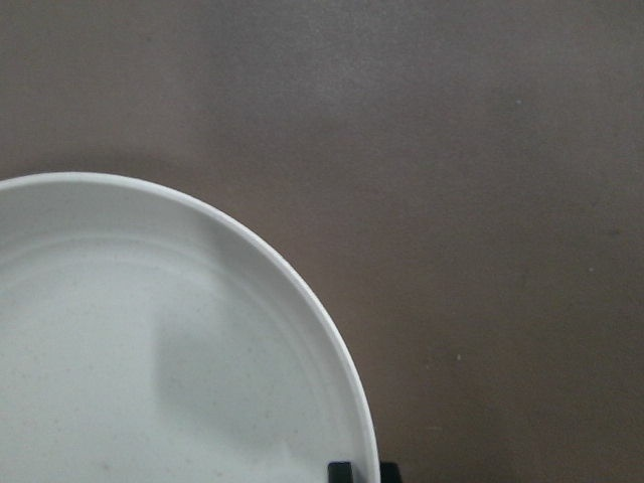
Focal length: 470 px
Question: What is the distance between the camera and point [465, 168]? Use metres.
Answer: 0.165

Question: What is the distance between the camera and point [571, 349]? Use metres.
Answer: 0.162

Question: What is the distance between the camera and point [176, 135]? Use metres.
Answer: 0.173

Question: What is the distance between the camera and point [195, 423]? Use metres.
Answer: 0.168

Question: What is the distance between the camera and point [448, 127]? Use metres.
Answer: 0.165

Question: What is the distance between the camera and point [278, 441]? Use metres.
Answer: 0.164

